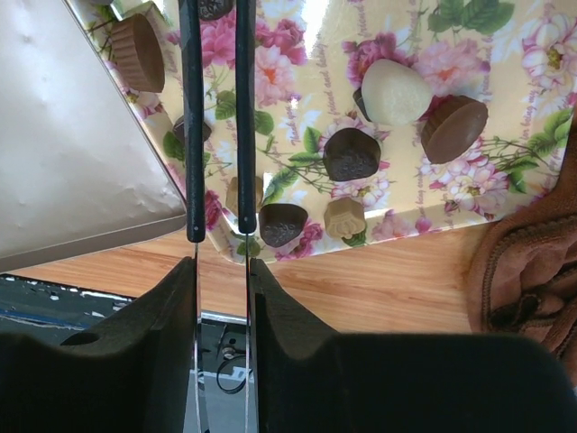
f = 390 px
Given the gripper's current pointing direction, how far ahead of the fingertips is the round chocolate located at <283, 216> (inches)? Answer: ~3.4 inches
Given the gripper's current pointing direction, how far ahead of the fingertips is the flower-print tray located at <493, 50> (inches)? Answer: ~4.0 inches
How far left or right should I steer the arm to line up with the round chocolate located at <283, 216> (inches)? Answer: right: 1.4 inches
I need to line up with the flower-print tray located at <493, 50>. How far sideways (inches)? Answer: right: 5.1 inches
